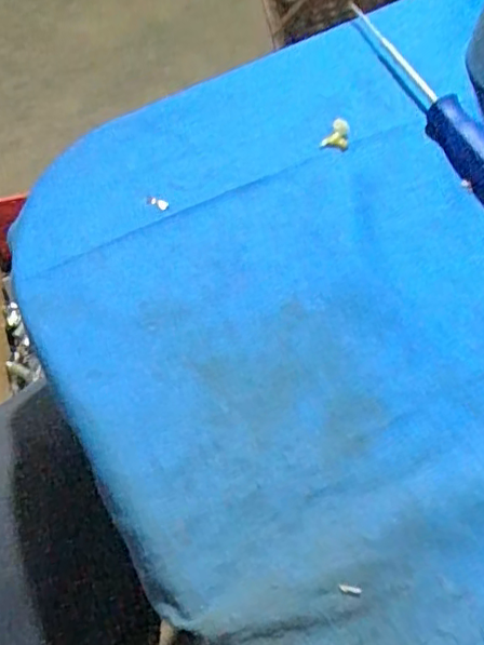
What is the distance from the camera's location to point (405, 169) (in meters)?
0.359

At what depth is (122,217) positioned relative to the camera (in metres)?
0.338

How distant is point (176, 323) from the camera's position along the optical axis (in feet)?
1.018

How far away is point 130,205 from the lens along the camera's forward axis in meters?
0.339

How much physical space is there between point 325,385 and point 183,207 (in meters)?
0.121

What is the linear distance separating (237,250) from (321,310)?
0.053m

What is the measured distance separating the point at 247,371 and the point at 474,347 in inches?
4.24

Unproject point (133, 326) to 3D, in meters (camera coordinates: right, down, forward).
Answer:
(-0.051, 0.002, 0.307)

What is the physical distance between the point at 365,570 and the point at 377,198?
0.189m

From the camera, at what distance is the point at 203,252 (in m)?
0.331

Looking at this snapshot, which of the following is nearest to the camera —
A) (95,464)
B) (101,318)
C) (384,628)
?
(384,628)

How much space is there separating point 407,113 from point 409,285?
0.115 m

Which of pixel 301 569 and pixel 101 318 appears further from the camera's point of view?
pixel 101 318

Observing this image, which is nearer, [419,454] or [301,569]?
[301,569]

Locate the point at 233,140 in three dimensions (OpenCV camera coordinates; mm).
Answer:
(-5, -101, 362)

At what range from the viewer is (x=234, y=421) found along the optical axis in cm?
28.9

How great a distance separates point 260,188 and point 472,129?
120 mm

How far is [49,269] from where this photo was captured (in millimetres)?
321

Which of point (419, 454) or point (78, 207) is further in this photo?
point (78, 207)

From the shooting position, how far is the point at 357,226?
0.342m

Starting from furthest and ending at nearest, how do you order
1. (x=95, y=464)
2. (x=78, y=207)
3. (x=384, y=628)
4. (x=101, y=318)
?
(x=78, y=207)
(x=101, y=318)
(x=95, y=464)
(x=384, y=628)

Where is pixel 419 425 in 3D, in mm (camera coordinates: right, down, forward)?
(77, 45, 288)

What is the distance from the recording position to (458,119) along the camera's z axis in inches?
14.05
